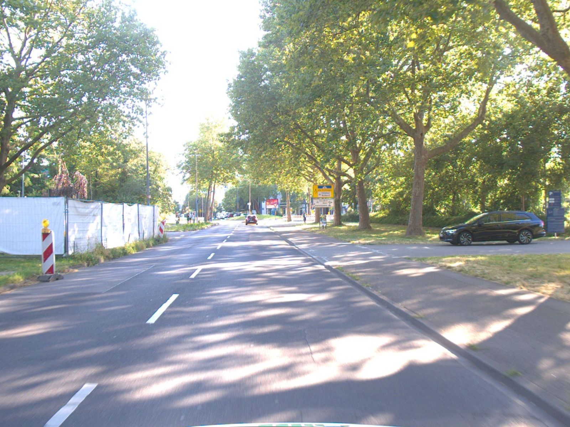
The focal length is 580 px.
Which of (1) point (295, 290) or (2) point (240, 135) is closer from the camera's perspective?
(1) point (295, 290)

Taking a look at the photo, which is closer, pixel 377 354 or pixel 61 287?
pixel 377 354

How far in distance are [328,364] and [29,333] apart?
468 centimetres

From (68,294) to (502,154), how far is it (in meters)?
31.5

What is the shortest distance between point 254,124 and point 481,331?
41.8m

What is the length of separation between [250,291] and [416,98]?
2170cm

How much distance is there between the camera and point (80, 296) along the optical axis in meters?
12.4

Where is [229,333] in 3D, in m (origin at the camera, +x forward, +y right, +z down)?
(8.28, -0.80, 1.65)

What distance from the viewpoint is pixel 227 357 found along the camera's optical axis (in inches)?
269

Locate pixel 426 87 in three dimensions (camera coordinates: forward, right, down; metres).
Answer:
(29.49, 7.20, -6.12)

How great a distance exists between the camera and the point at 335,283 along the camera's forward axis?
14.3 metres

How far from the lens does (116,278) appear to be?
15.8 metres

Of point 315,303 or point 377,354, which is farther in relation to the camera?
point 315,303

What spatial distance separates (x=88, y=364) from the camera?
6.58m

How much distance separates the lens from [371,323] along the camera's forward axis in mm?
8975

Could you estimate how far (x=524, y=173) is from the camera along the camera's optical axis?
112ft

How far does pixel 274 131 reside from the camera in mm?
42435

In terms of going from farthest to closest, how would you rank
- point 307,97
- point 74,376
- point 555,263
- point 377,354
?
point 307,97, point 555,263, point 377,354, point 74,376

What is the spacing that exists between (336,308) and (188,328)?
9.67 ft

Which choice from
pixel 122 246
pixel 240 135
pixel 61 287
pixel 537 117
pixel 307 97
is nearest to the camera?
pixel 61 287

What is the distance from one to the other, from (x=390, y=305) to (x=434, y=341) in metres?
2.66

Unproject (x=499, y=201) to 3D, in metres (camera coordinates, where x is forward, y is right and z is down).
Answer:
(43.79, 16.17, -0.86)

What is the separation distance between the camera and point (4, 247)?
1811cm
